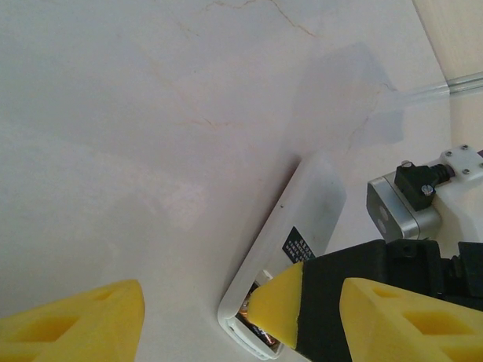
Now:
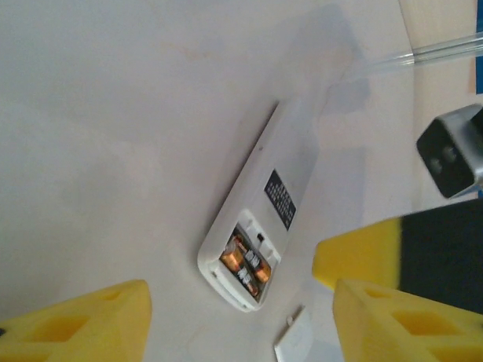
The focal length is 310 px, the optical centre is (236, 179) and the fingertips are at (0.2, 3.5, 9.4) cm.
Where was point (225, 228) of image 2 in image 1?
[243, 286]
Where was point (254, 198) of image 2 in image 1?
[272, 256]
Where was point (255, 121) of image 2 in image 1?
[277, 178]
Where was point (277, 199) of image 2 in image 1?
[296, 254]
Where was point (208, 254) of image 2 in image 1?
[226, 311]
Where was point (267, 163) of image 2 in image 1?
[286, 221]
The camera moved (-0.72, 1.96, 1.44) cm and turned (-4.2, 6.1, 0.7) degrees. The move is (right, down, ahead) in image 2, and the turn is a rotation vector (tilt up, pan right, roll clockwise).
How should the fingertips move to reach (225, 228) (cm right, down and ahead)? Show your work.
In image 1: (243, 286)
Lens distortion: small
Corrected for the turn = (243, 286) rotated by (4.2, -6.1, -0.7) degrees = (211, 262)
Parallax in y = 262 − 228 = 34 px
Pixels from centre = 262 − 179 = 83 px
Depth = (focal length × move down − pixels from centre × move ahead) ÷ parallax = (310 × 1.96 − 83 × 1.44) ÷ 34 = (607.6 − 119.52) ÷ 34 = 488.08 ÷ 34 = 14.4 cm
Right of the camera = (x − centre x) × depth ÷ focal length = (225 − 236) × 14.4 ÷ 310 = -0.5 cm
Down from the camera = (y − centre y) × depth ÷ focal length = (228 − 179) × 14.4 ÷ 310 = 2.3 cm
From the fingertips = (right, down, depth) − fingertips = (-0.5, 2.3, 14.4) − (0.2, 3.5, 9.4) = (-0.7, -1.2, 5.0) cm
Between the fingers? no
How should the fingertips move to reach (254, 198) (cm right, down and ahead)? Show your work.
In image 1: (272, 256)
Lens distortion: small
Corrected for the turn = (272, 256) rotated by (4.2, -6.1, -0.7) degrees = (239, 232)
Parallax in y = 232 − 198 = 34 px
Pixels from centre = 232 − 179 = 53 px
Depth = (focal length × move down − pixels from centre × move ahead) ÷ parallax = (310 × 1.96 − 53 × 1.44) ÷ 34 = (607.6 − 76.32) ÷ 34 = 531.28 ÷ 34 = 15.6 cm
Right of the camera = (x − centre x) × depth ÷ focal length = (254 − 236) × 15.6 ÷ 310 = 0.9 cm
Down from the camera = (y − centre y) × depth ÷ focal length = (198 − 179) × 15.6 ÷ 310 = 1.0 cm
From the fingertips = (right, down, depth) − fingertips = (0.9, 1.0, 15.6) − (0.2, 3.5, 9.4) = (0.7, -2.5, 6.2) cm
Between the fingers? no
